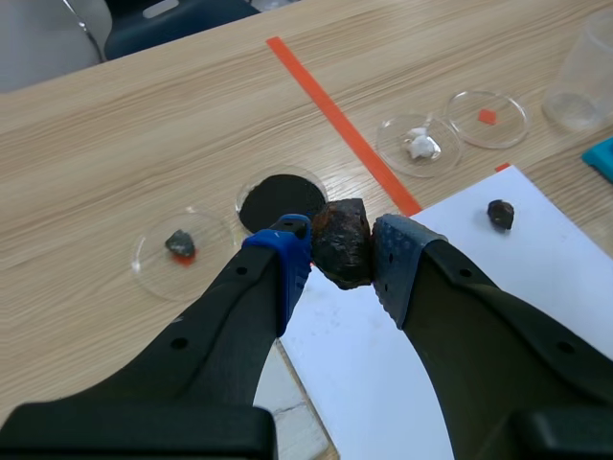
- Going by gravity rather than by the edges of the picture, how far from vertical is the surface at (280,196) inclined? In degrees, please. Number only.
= 89
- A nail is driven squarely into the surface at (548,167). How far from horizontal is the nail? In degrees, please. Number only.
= 90
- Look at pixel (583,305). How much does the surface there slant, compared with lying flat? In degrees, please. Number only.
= 0
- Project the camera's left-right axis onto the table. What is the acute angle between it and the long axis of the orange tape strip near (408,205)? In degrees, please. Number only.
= 62
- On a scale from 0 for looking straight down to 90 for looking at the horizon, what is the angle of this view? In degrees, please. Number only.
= 31
